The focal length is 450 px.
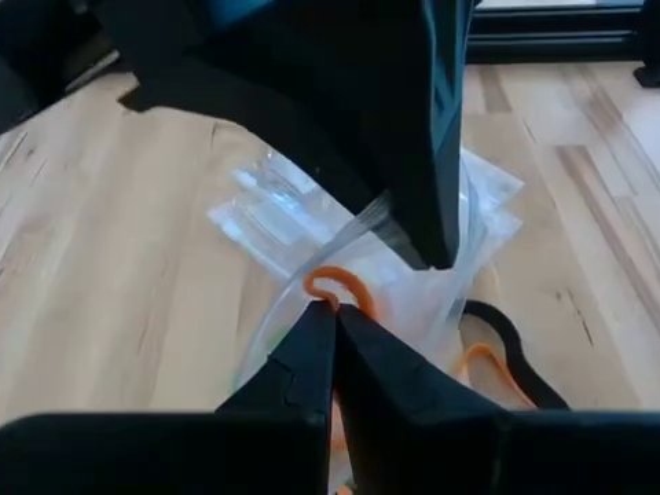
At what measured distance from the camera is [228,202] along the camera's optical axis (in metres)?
0.334

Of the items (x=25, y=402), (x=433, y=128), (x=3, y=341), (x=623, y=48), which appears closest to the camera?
(x=433, y=128)

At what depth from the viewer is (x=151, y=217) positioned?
32.4 centimetres

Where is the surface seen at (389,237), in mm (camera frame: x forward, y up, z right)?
(118, 3, 15)

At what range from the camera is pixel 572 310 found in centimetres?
28.4

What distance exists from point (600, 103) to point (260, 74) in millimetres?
425

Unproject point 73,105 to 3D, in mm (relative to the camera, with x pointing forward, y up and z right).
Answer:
(410, 138, -248)

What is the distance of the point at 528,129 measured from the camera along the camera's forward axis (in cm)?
39.0

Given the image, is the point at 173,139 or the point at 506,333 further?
the point at 173,139

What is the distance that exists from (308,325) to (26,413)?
235 mm

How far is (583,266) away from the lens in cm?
30.4

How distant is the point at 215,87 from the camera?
8.8 centimetres

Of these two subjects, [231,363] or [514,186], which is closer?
[231,363]

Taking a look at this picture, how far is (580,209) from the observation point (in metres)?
0.335

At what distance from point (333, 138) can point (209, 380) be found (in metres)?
0.195

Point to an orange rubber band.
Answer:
(333, 288)

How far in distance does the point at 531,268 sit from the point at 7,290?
1.150ft

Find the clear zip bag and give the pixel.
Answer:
(429, 294)

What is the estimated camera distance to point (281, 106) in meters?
0.093
